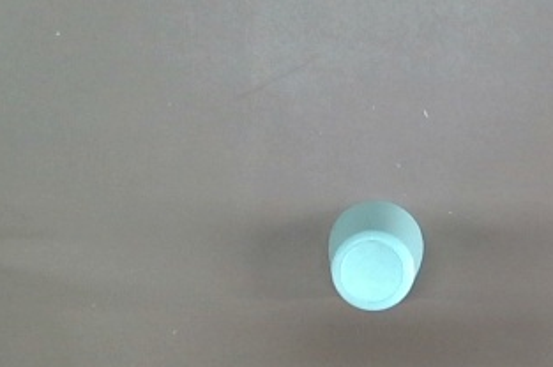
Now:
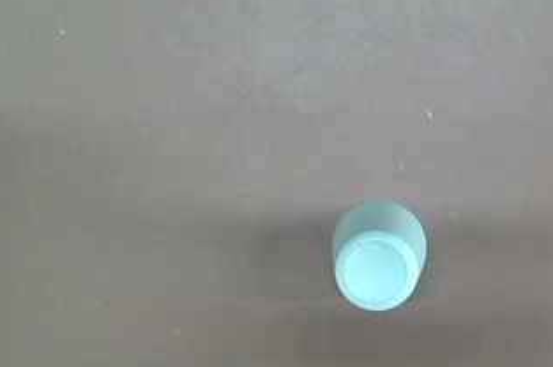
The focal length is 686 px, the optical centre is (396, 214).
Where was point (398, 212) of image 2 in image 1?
[395, 212]
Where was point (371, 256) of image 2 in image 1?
[368, 256]
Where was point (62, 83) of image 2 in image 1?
[59, 85]
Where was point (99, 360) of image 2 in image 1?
[97, 361]
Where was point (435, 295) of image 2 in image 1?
[432, 294]
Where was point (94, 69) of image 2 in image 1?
[90, 70]
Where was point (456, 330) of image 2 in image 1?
[454, 330]
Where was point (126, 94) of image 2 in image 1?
[122, 95]
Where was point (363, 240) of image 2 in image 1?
[359, 240]
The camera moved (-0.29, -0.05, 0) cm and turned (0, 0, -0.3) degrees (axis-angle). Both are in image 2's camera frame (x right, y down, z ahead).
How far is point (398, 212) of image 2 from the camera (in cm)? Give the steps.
Match in image 1: (395, 212)
Lens distortion: small
Without the rotation = (395, 212) rotated by (0, 0, 0.3) degrees = (395, 212)
Disparity in x = 395 - 398 = -3 px, too small to triangulate
Depth by eye ≈ 52.4 cm
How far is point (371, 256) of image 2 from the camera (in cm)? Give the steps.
Match in image 1: (368, 256)
Lens distortion: small
Without the rotation = (368, 256) rotated by (0, 0, 0.3) degrees = (368, 256)
Disparity in x = 368 - 371 = -3 px, too small to triangulate
Depth by eye ≈ 46.1 cm
